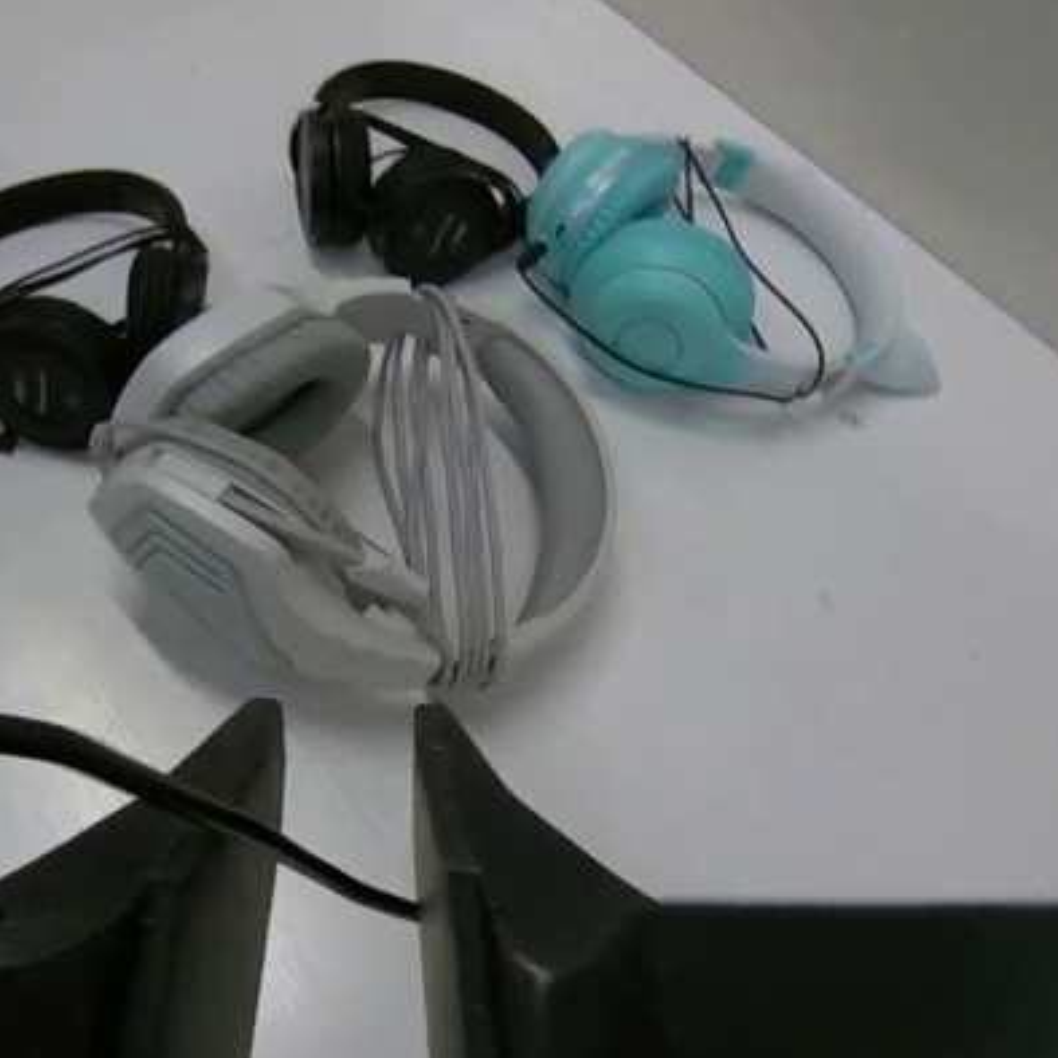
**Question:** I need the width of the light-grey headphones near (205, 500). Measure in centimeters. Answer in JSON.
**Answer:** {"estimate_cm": 18.9}

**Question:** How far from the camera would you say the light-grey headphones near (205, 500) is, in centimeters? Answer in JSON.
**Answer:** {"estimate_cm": 37.9}

